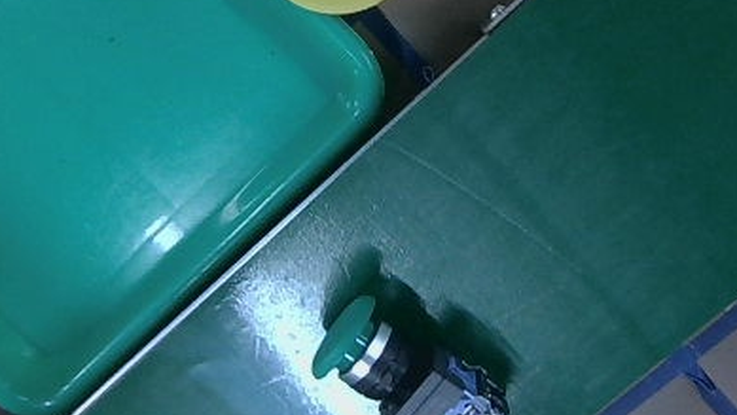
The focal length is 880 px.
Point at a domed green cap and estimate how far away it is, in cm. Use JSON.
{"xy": [355, 328], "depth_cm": 33.7}
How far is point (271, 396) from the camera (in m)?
0.35
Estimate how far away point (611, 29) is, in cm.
31.5
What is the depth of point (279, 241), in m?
0.33
